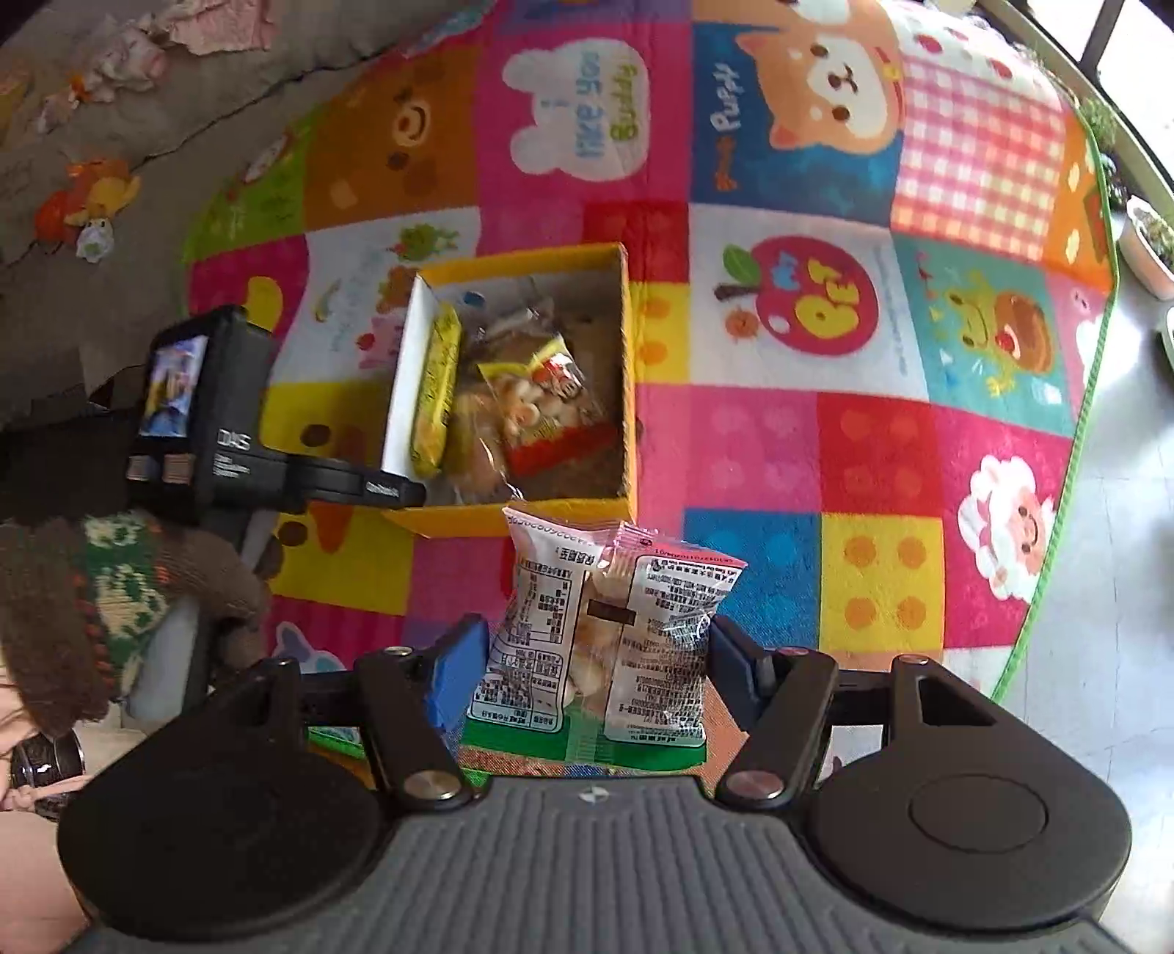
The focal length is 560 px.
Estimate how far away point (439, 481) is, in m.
0.38
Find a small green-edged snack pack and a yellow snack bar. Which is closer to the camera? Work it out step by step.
Small green-edged snack pack: at (601, 641), depth ≈ 12.5 cm
Yellow snack bar: at (430, 428), depth ≈ 37.5 cm
Compare the depths: 12.5 < 37.5
Closer: small green-edged snack pack
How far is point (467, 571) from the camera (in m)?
0.39
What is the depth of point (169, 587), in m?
0.19
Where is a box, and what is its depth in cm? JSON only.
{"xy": [577, 273], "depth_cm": 37.8}
